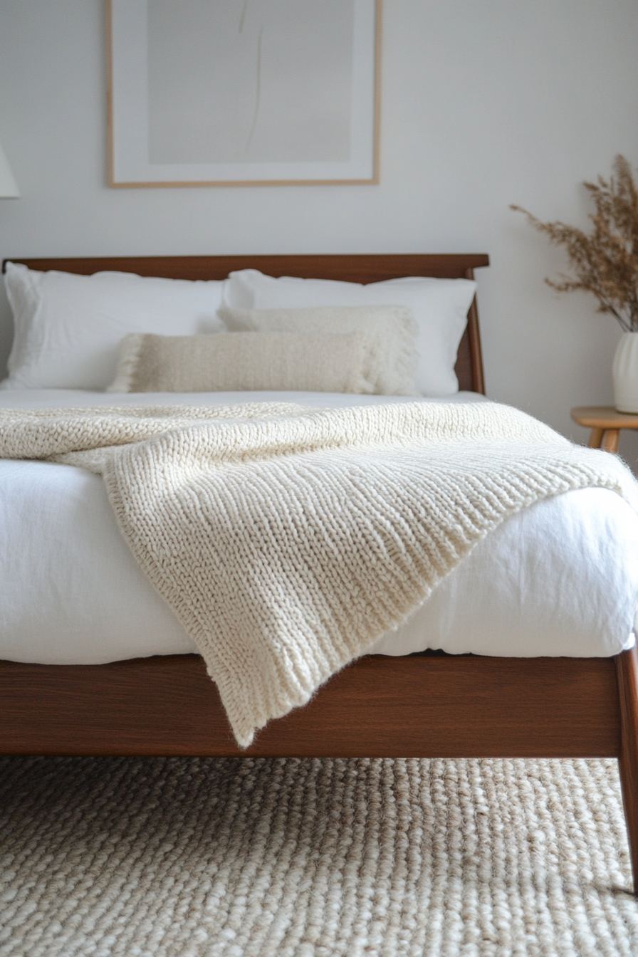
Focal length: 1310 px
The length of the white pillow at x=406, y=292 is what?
0.72 meters
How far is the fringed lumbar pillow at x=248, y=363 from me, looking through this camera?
3.54 meters
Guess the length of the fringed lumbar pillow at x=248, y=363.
0.71 meters
